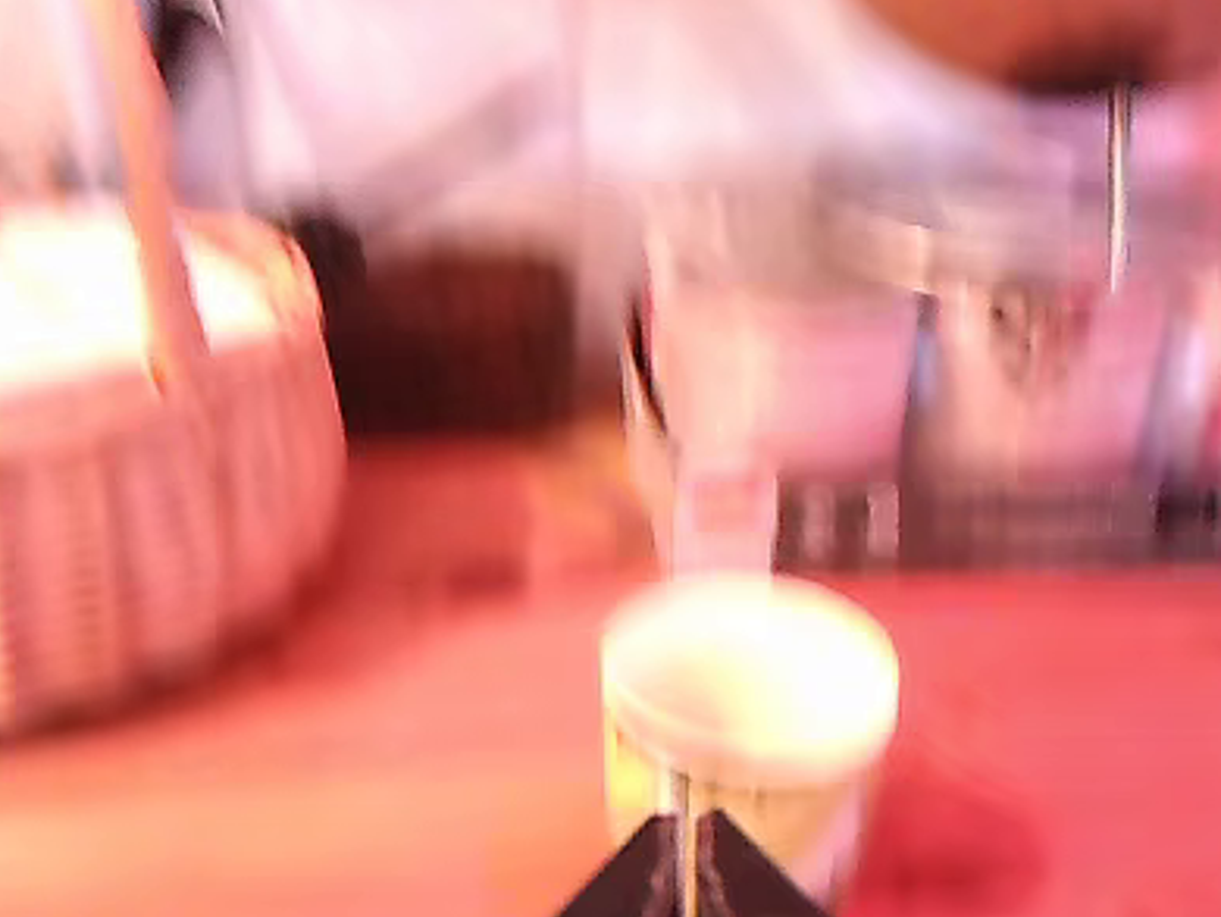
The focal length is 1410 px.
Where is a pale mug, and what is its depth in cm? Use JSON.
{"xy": [749, 712], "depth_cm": 43.6}
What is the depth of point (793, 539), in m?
0.563
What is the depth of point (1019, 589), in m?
0.578
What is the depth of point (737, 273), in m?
0.535
